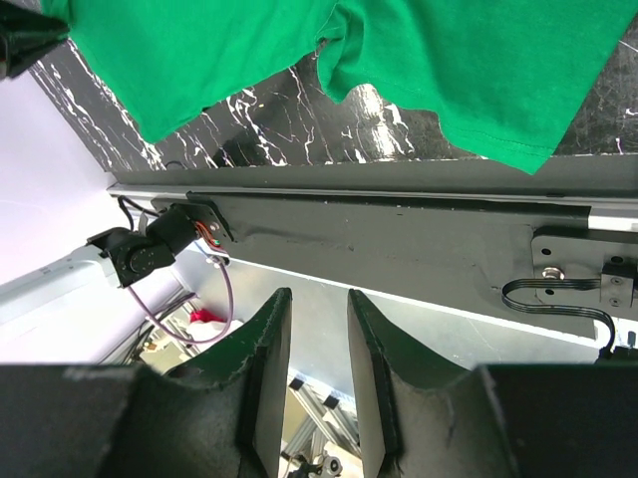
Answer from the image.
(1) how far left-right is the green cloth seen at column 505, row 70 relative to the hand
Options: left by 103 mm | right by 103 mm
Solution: right by 103 mm
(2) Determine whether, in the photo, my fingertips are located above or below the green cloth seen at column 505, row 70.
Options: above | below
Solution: below
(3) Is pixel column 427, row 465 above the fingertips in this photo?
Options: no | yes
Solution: no
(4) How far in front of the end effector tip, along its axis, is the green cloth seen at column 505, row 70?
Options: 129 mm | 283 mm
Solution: 129 mm
